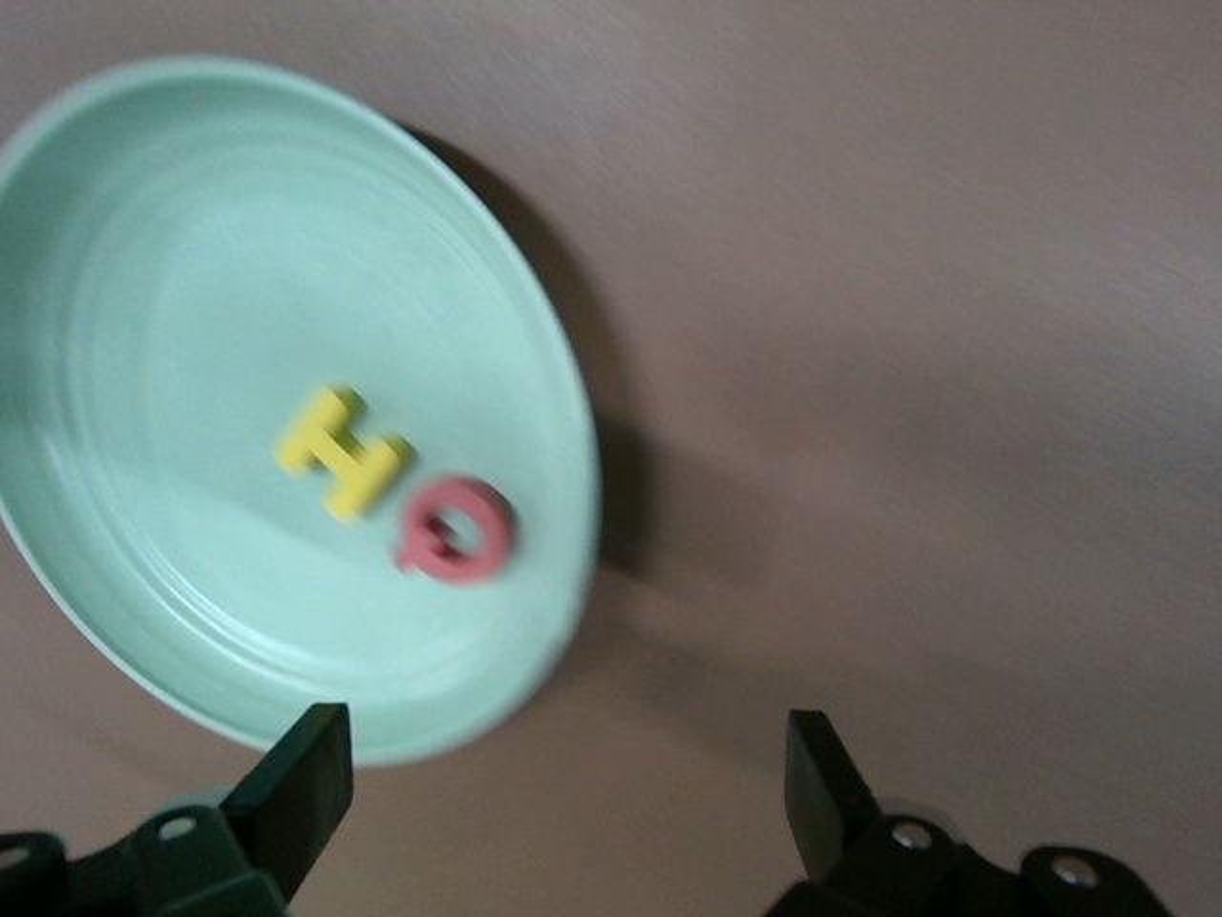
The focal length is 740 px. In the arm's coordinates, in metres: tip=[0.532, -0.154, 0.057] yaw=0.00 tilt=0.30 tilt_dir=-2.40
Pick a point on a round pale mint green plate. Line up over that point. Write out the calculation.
Round pale mint green plate: pixel (518, 342)
Going straight down, the gripper lands at: (627, 616)
Error right in the picture ≈ -0.027 m
Error up in the picture ≈ 0.082 m
Picture right, in the arm's axes = (cos(yaw), sin(yaw)) = (cos(0.00), sin(0.00)) = (1.000, 0.000)
Picture up, in the arm's axes = (-sin(yaw), cos(yaw)) = (0.000, 1.000)
Move = error right × picture right + error up × picture up = -0.027 × (1.000, 0.000) + 0.082 × (0.000, 1.000) = (-0.027, 0.082) m
Goal = tip + move = (0.532, -0.154) + (-0.027, 0.082) = (0.505, -0.072) m
Length of the move = √((-0.027)² + 0.082²) = 0.086 m
Already lined up (within 0.02 m)? 0.086 ≥ 0.02, so no
